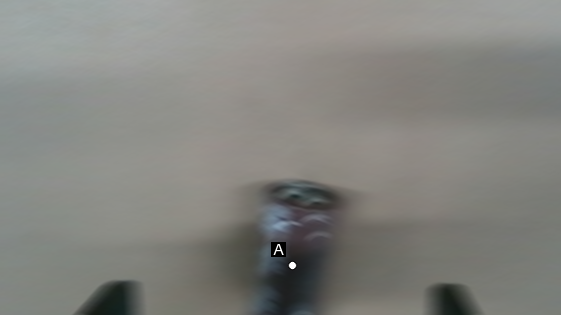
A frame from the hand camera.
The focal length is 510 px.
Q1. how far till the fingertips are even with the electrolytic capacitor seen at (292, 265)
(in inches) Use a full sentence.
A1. Along the tool axis, the electrolytic capacitor seen at (292, 265) sits beyond the tool tip by 1.0 in.

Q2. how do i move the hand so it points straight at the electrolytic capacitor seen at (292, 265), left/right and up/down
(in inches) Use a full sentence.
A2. Depth aside, aligning with the electrolytic capacitor seen at (292, 265) needs a move of 0.1 in to the right and 0.2 in up.

